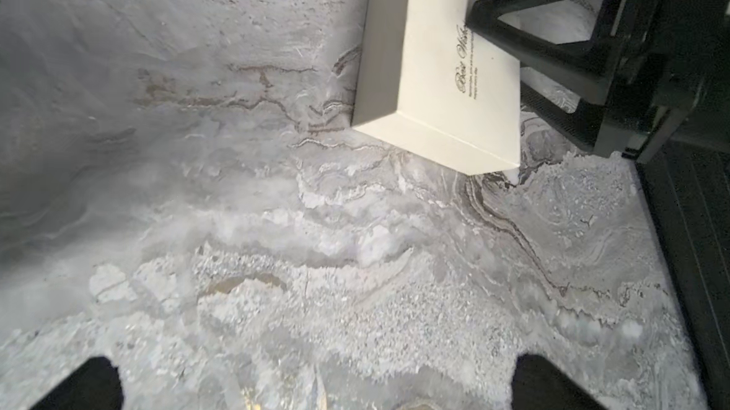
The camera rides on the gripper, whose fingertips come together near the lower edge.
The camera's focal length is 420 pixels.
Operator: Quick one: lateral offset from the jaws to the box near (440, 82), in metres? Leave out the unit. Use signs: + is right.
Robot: +0.065
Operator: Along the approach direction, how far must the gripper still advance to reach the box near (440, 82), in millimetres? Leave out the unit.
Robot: 147
